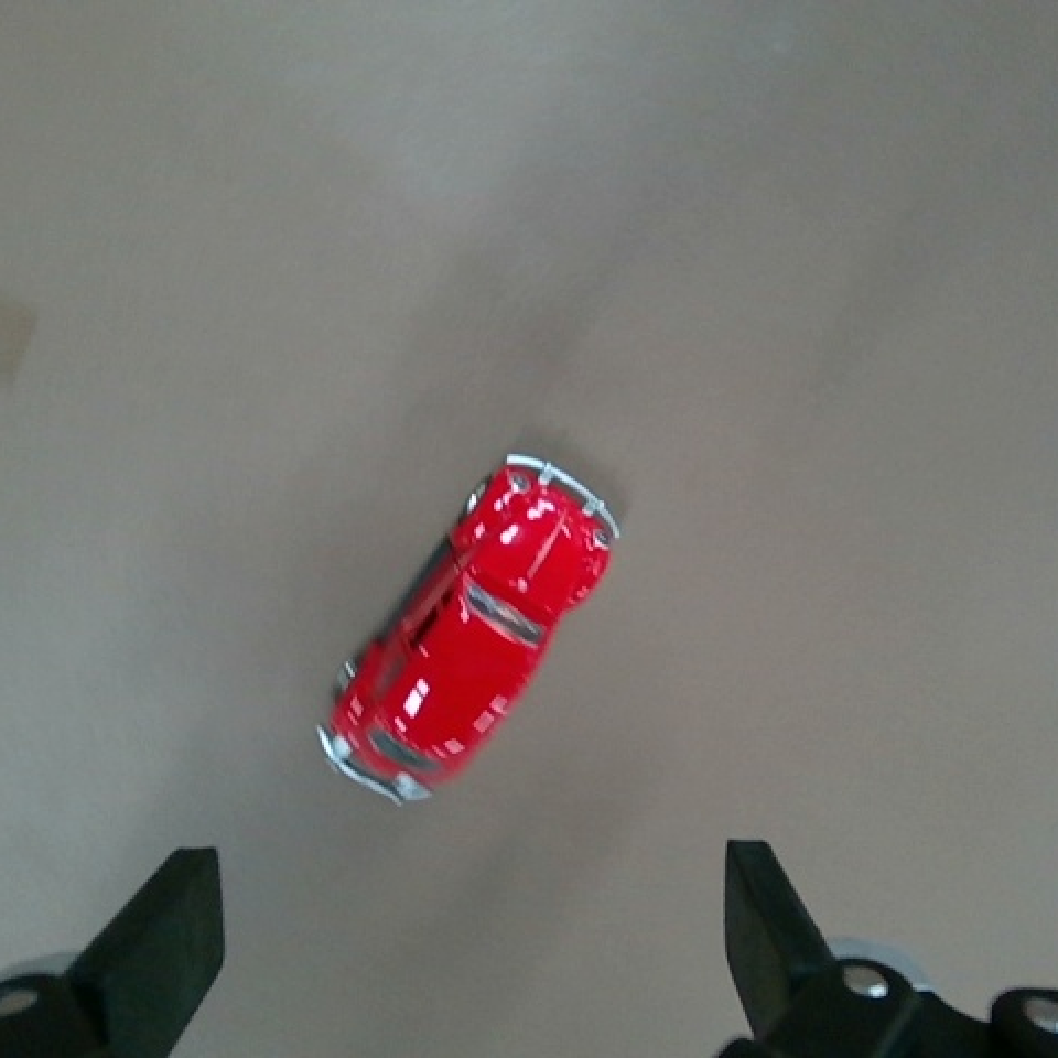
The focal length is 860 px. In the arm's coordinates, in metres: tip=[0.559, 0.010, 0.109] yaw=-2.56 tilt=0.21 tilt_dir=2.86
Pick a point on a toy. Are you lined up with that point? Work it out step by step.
Toy: at (472, 631)
Spot straight below the gripper: (454, 686)
Offset right in the image ≈ 0.005 m
Offset up in the image ≈ 0.016 m
Image right, in the arm's axes = (cos(yaw), sin(yaw)) = (cos(-2.56), sin(-2.56)) = (-0.836, -0.549)
Image up, in the arm's axes = (-sin(yaw), cos(yaw)) = (0.549, -0.836)
Move = offset right × image right + offset up × image up = 0.005 × (-0.836, -0.549) + 0.016 × (0.549, -0.836) = (0.005, -0.016) m
Target = tip + move = (0.559, 0.010) + (0.005, -0.016) = (0.564, -0.006) m
Distance to move = √(0.005² + (-0.016)²) = 0.017 m
Lined up (within 0.02 m)? 0.017 < 0.02, so yes
